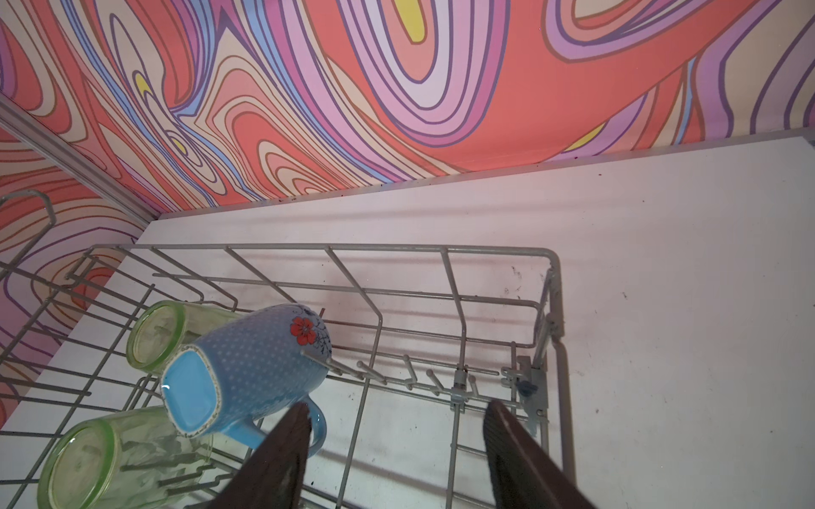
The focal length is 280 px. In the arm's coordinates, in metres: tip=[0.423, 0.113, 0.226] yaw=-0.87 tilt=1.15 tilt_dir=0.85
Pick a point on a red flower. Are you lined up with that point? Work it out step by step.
Red flower: pixel (301, 324)
Where the gripper would land, going straight down: (460, 461)
Offset right in the picture ≈ -0.107 m
Offset up in the picture ≈ 0.087 m
Picture right, in the arm's axes = (cos(yaw), sin(yaw)) = (cos(-0.87), sin(-0.87)) = (0.645, -0.764)
Picture up, in the arm's axes = (-sin(yaw), cos(yaw)) = (0.764, 0.645)
Move = offset right × picture right + offset up × picture up = -0.107 × (0.645, -0.764) + 0.087 × (0.764, 0.645) = (-0.003, 0.138) m
Goal = tip + move = (0.423, 0.113) + (-0.003, 0.138) = (0.420, 0.251) m
Distance to move = √((-0.003)² + 0.138²) = 0.138 m
Lined up (within 0.02 m)? 0.138 ≥ 0.02, so no
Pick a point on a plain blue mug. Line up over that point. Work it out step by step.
Plain blue mug: pixel (242, 373)
Where the gripper would land, going straight down: (460, 461)
Offset right in the picture ≈ -0.116 m
Offset up in the picture ≈ 0.038 m
Picture right, in the arm's axes = (cos(yaw), sin(yaw)) = (cos(-0.87), sin(-0.87)) = (0.645, -0.764)
Picture up, in the arm's axes = (-sin(yaw), cos(yaw)) = (0.764, 0.645)
Move = offset right × picture right + offset up × picture up = -0.116 × (0.645, -0.764) + 0.038 × (0.764, 0.645) = (-0.046, 0.113) m
Goal = tip + move = (0.423, 0.113) + (-0.046, 0.113) = (0.377, 0.226) m
Distance to move = √((-0.046)² + 0.113²) = 0.122 m
Already lined up (within 0.02 m)? 0.122 ≥ 0.02, so no
